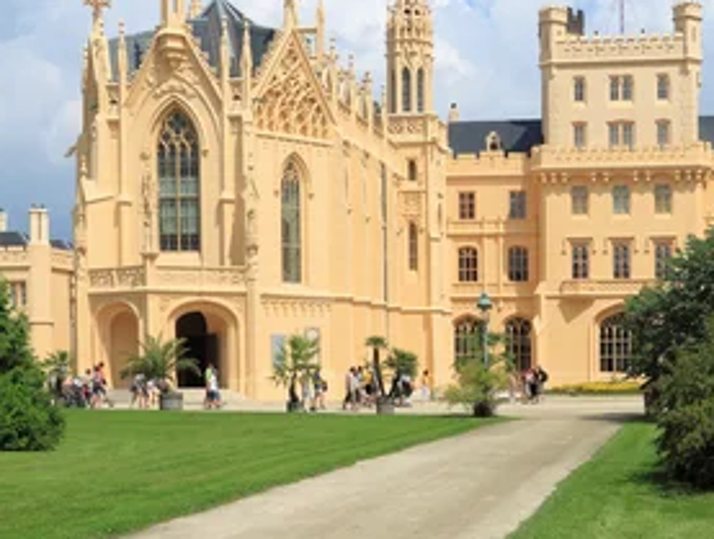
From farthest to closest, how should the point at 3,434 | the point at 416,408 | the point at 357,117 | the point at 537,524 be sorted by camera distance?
the point at 357,117, the point at 416,408, the point at 3,434, the point at 537,524

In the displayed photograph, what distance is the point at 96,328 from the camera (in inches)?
2357

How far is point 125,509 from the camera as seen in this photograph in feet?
59.1

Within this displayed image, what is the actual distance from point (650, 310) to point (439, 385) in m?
36.9

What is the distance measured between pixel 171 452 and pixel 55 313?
47.2 metres

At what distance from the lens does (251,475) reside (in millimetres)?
22665

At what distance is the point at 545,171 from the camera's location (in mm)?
76676

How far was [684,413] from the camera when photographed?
20340 mm

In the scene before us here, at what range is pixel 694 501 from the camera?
18.7m

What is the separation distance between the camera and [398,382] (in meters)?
53.6

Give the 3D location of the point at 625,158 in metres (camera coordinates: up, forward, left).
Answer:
(5.91, 75.60, -14.37)

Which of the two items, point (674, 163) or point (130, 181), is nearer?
point (130, 181)

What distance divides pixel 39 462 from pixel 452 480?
24.7ft

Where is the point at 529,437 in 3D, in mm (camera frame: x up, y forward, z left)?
(-3854, 33010, -3980)

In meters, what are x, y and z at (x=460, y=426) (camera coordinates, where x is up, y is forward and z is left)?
(-4.01, 36.79, -2.65)

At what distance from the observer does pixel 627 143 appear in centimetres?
7706

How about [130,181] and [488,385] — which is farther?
[130,181]

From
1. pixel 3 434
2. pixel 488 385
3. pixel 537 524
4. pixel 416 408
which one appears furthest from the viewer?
pixel 416 408

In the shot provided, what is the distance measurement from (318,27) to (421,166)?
1467cm

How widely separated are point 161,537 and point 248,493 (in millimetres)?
4357

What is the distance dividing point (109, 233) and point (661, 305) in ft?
99.2

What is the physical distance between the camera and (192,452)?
27891 mm

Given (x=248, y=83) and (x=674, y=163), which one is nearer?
(x=248, y=83)
